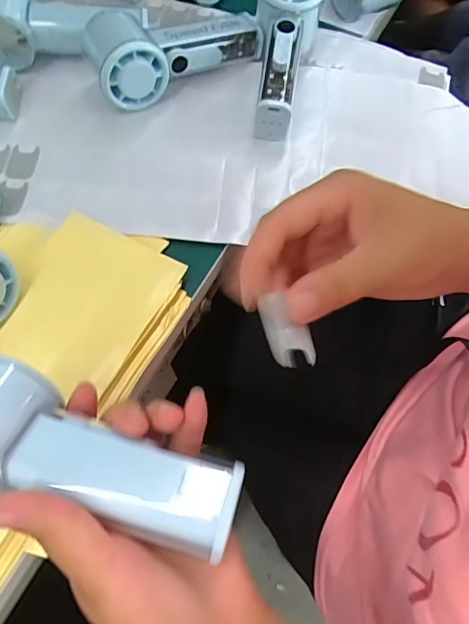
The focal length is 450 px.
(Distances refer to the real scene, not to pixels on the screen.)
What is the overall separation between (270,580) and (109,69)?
54.0 cm

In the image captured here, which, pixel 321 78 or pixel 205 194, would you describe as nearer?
pixel 205 194

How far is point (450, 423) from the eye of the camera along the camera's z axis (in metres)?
0.343

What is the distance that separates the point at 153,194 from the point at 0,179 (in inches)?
5.09

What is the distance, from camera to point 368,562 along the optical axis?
1.201 ft

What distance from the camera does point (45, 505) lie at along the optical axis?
18.1cm

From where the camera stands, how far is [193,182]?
376 millimetres

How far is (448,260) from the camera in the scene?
0.697 feet

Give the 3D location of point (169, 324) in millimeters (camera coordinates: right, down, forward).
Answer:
(-47, 9, 329)

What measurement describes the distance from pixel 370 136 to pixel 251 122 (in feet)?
0.343

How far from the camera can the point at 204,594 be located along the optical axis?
19.6 centimetres

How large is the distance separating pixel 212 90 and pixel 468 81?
1.526ft

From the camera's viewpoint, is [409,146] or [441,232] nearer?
[441,232]

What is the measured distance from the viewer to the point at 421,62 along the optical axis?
43.8 centimetres

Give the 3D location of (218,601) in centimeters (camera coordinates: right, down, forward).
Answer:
(-0.7, 12.4, 19.7)

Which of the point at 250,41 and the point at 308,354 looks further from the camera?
the point at 250,41

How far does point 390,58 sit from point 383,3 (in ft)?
0.222

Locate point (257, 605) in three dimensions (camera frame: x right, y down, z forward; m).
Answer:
(0.011, 0.134, 0.209)

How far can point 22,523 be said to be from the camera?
6.86 inches

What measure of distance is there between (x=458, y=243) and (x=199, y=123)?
0.874ft

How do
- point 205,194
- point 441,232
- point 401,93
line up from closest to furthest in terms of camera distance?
point 441,232
point 205,194
point 401,93

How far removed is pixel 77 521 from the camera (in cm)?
18.4

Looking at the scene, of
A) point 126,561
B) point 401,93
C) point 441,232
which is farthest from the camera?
point 401,93
